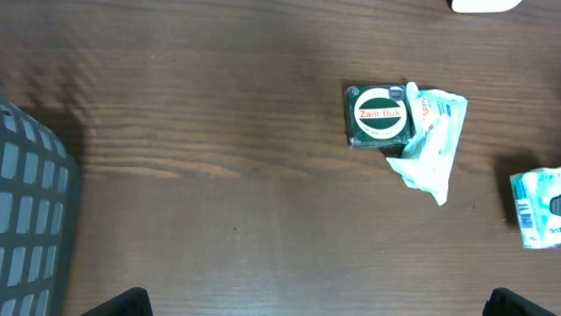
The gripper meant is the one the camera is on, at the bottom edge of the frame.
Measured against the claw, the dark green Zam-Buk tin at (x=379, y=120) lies right.
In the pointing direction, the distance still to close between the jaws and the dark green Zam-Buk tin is 28 centimetres.
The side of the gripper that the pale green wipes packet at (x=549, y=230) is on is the right.
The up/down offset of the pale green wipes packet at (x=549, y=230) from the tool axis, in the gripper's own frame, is 12 centimetres down.
